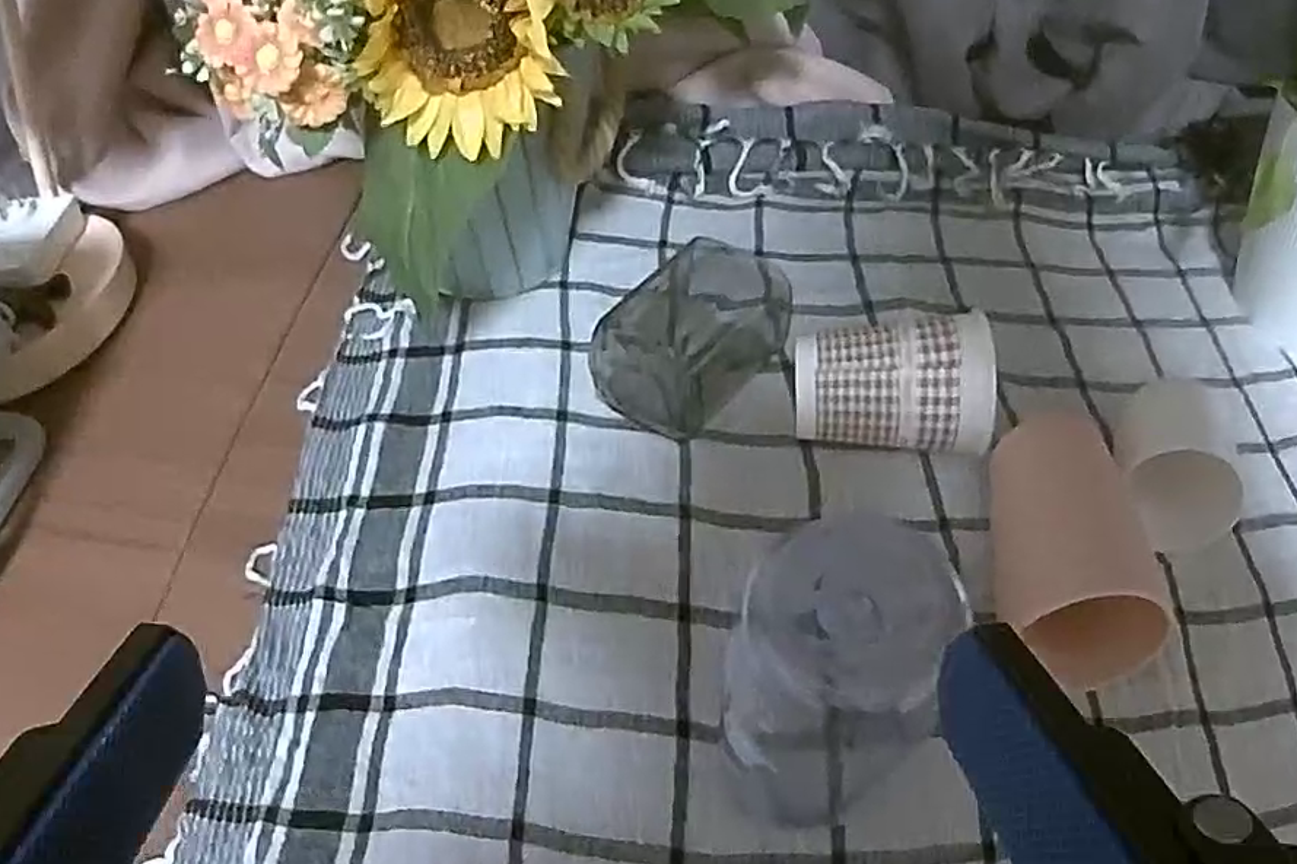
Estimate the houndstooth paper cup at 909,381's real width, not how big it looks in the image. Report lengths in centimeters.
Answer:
about 5.9 centimeters
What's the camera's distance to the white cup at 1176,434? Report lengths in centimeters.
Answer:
about 33.7 centimeters
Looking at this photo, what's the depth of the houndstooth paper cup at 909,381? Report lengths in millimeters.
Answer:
about 385 millimeters
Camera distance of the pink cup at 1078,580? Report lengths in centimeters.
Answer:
about 28.5 centimeters
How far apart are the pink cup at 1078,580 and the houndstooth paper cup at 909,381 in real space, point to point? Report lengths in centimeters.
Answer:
about 12.8 centimeters
